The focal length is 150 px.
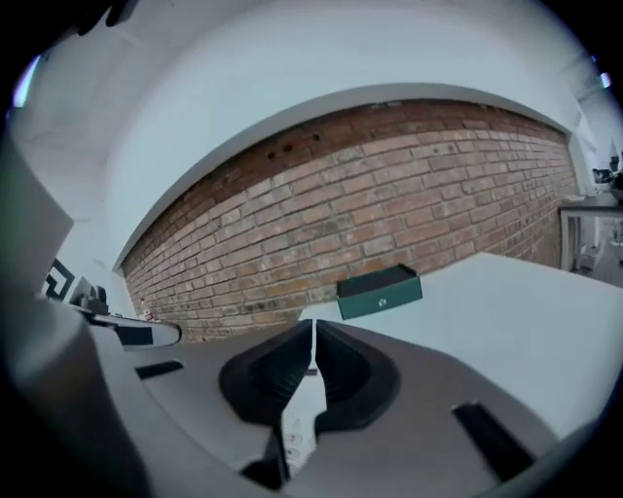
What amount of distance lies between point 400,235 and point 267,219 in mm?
511

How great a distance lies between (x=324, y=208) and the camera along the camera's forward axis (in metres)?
0.523

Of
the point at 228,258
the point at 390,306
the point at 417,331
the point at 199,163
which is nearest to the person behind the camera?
the point at 417,331

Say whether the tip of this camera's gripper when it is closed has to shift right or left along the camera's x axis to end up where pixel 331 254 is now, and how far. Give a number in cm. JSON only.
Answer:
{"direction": "right", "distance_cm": 7.0}

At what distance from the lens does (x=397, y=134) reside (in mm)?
438

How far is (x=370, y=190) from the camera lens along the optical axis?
48.8 cm

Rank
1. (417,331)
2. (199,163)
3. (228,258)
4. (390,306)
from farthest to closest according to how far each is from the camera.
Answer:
(228,258) → (199,163) → (390,306) → (417,331)

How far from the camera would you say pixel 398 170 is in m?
0.460

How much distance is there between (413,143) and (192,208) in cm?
106.5

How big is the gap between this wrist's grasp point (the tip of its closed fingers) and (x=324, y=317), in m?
0.393

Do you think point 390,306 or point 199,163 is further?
point 199,163

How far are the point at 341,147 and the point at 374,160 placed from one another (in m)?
0.134

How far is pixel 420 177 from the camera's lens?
17.64 inches

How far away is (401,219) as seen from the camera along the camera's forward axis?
48.1 cm

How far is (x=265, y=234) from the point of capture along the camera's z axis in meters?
0.573

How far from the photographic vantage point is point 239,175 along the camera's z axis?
22.19 inches

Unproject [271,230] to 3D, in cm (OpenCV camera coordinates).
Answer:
(-17.1, -8.0, 56.7)

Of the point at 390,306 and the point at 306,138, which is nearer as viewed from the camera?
the point at 390,306

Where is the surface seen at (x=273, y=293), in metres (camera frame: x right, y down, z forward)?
(-0.174, 0.182, 0.597)

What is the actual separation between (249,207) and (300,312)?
48.8 cm

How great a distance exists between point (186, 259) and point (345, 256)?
85.0 cm

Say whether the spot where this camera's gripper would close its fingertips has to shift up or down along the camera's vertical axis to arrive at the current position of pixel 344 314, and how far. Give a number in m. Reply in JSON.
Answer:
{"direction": "down", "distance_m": 0.134}

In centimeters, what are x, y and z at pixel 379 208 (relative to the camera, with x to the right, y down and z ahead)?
(23.1, -14.9, 49.0)

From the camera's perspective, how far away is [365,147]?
0.468 metres

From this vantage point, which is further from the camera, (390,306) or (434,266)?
(434,266)

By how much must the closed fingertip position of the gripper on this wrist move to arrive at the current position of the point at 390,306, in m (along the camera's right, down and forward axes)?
(0.224, 0.108, 0.270)

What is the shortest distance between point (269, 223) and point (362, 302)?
1.456 feet
